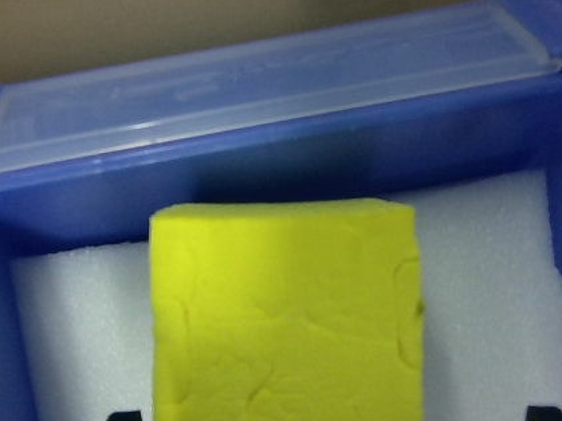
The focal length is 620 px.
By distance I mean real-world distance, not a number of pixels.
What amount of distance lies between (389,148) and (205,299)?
0.070 metres

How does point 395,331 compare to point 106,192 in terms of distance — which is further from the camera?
point 106,192

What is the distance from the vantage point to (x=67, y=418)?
19.2cm

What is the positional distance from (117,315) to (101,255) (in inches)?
0.76

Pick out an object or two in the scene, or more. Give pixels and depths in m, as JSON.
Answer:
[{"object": "yellow block", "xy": [285, 347], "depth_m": 0.132}]

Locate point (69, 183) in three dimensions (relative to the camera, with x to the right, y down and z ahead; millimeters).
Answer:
(-54, -7, 159)

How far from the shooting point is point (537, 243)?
193 millimetres

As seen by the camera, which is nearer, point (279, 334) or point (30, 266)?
point (279, 334)

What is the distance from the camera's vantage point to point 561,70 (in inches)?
6.25

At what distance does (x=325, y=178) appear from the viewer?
0.182 m

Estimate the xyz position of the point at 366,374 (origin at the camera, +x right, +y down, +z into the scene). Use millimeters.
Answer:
(18, 35, 132)

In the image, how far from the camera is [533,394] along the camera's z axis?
0.194 m

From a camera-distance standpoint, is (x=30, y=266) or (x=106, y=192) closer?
(x=106, y=192)

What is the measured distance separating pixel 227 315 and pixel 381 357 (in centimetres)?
3.4

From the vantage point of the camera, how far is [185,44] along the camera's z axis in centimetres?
22.3

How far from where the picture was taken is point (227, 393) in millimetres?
132

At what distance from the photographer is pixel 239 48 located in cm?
17.8

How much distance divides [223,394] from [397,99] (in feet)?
0.274
